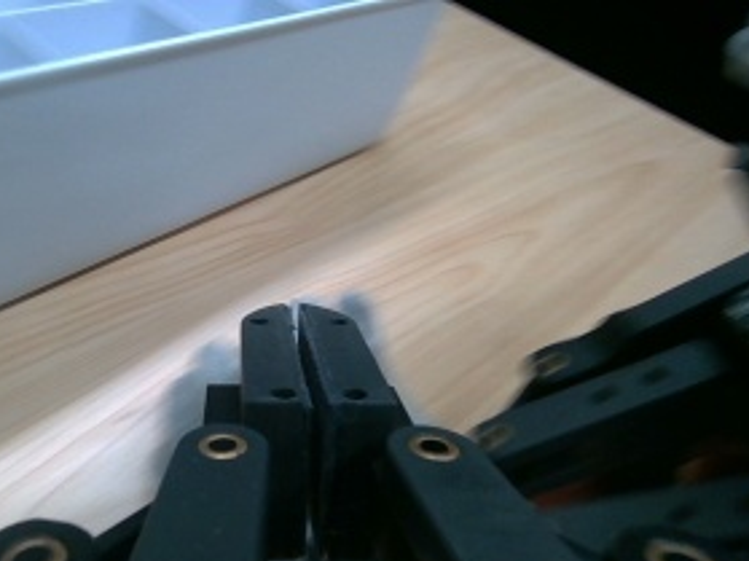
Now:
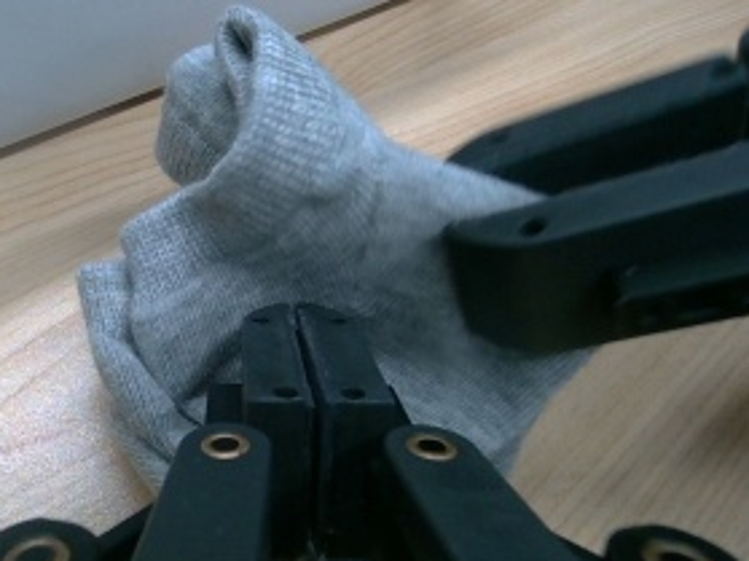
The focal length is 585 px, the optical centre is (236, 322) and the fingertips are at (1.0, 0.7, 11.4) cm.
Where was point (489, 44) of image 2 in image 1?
[421, 192]
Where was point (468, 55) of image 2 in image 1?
[403, 202]
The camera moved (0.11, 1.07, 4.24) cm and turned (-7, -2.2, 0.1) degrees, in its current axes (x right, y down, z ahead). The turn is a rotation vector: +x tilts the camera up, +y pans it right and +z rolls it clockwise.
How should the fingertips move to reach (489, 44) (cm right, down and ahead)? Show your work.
In image 1: (421, 192)
Lens distortion: small
Corrected for the turn = (421, 192) rotated by (7, 2.2, -0.1) degrees = (453, 112)
Disparity in y = 112 - 44 = 68 px
Pixels from centre = 112 - 322 = -210 px
Depth = (focal length * move down - pixels from centre * move ahead) / disparity = (585 * 1.07 - (-210) * 4.24) / 68 = (625.95 - (-890.4)) / 68 = 1516.35 / 68 = 22.3 cm
Right of the camera: about 9.8 cm
Down from the camera: about -10.8 cm
From the fingertips = (right, down, depth) - fingertips = (9.8, -10.8, 22.3) - (1.0, 0.7, 11.4) = (8.8, -11.5, 10.9) cm
Between the fingers? no
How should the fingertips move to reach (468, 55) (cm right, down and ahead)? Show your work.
In image 1: (403, 202)
Lens distortion: small
Corrected for the turn = (403, 202) rotated by (7, 2.2, -0.1) degrees = (433, 123)
Disparity in y = 123 - 55 = 68 px
Pixels from centre = 123 - 322 = -199 px
Depth = (focal length * move down - pixels from centre * move ahead) / disparity = (585 * 1.07 - (-199) * 4.24) / 68 = (625.95 - (-843.76)) / 68 = 1469.71 / 68 = 21.6 cm
Right of the camera = (x - centre x) * depth / focal length = (468 - 236) * 21.6 / 585 = 8.6 cm
Down from the camera = (y - centre y) * depth / focal length = (55 - 322) * 21.6 / 585 = -9.9 cm
From the fingertips = (right, down, depth) - fingertips = (8.6, -9.9, 21.6) - (1.0, 0.7, 11.4) = (7.6, -10.6, 10.2) cm
Between the fingers? no
